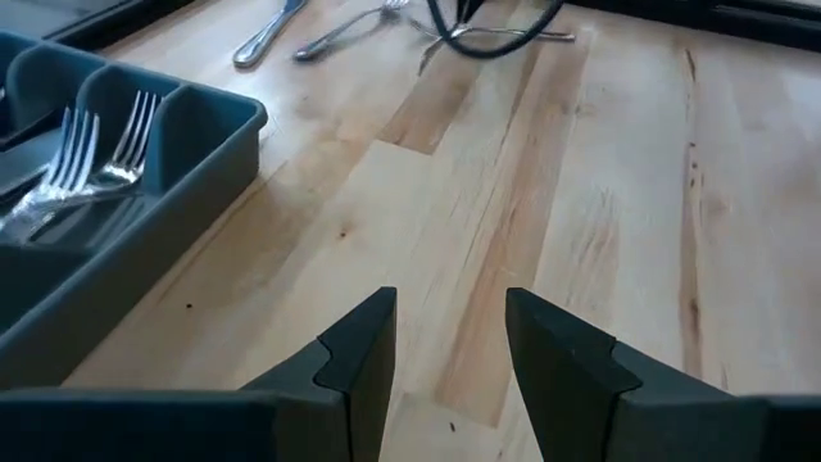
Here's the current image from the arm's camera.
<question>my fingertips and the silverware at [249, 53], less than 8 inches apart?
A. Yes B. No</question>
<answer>B</answer>
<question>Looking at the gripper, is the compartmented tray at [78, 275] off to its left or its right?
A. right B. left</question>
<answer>B</answer>
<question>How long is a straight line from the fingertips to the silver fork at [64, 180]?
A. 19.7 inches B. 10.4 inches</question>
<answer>B</answer>
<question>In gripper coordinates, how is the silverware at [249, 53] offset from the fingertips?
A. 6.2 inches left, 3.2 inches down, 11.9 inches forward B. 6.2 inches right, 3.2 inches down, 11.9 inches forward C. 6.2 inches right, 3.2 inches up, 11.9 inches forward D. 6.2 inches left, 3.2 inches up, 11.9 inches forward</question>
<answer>D</answer>
